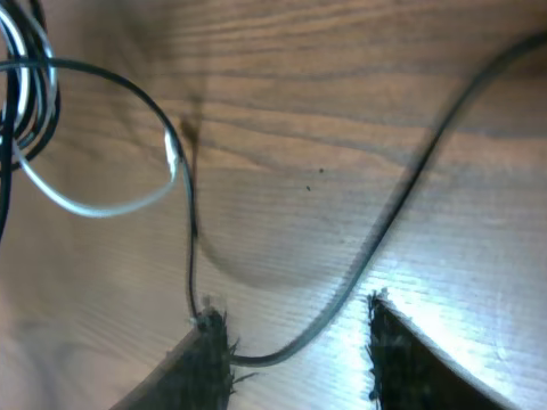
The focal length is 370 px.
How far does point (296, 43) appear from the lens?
0.671ft

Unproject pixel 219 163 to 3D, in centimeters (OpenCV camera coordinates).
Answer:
(-3.5, -2.8, 24.7)

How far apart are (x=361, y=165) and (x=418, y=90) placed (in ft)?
0.151

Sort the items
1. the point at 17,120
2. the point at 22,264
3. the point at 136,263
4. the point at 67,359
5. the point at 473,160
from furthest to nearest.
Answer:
the point at 22,264
the point at 67,359
the point at 136,263
the point at 17,120
the point at 473,160

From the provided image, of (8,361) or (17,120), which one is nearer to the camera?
(17,120)

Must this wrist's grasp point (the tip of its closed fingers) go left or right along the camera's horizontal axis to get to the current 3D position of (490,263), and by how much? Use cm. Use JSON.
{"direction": "right", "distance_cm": 9.7}

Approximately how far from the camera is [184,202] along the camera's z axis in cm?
27.0

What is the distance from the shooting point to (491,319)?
16.9 cm

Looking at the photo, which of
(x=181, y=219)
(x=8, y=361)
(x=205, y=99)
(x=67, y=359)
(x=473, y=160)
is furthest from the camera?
(x=8, y=361)

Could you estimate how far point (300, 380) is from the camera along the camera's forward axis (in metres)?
0.235

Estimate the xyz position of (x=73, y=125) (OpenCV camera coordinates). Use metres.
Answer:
(-0.177, -0.070, 0.333)

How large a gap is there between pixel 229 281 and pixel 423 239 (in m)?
0.134

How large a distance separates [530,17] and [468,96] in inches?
1.45

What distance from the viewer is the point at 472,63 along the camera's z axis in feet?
0.522

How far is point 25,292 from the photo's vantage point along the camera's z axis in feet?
1.412

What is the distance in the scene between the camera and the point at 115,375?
0.353 m

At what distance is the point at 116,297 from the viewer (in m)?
0.333

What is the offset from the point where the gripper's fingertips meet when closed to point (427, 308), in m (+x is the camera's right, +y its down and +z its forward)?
(0.075, 0.018, 0.090)

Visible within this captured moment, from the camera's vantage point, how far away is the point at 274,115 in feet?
0.719

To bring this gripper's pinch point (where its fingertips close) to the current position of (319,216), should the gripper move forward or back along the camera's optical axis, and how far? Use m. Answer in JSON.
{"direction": "forward", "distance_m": 0.117}

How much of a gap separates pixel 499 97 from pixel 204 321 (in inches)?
9.22

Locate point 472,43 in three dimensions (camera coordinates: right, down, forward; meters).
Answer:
(0.088, -0.071, 0.158)

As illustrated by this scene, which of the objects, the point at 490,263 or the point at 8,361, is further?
the point at 8,361

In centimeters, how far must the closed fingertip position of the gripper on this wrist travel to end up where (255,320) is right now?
16.1

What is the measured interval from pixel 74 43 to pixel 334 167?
25.9 centimetres

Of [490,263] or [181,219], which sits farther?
[181,219]

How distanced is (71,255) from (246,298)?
212 mm
